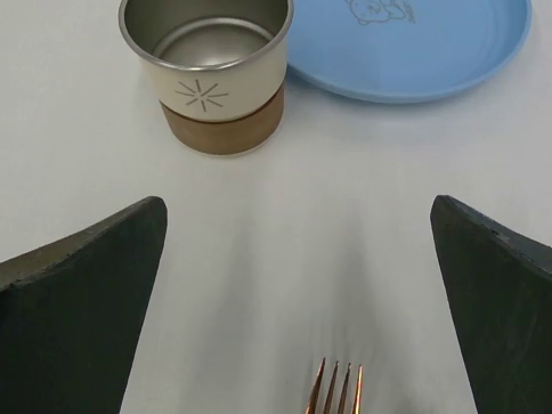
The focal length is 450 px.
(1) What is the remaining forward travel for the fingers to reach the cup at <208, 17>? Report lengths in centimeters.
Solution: 13.2 centimeters.
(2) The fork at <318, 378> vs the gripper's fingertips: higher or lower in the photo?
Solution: Lower.
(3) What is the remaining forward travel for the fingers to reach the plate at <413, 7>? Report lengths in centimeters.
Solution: 19.9 centimeters.
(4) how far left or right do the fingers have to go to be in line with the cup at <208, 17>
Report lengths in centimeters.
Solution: Left: 5.2 centimeters.
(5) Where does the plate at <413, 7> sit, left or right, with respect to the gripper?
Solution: Right.
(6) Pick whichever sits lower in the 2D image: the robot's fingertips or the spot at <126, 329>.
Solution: The spot at <126, 329>.
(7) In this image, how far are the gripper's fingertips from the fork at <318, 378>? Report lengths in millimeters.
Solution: 94 millimeters.
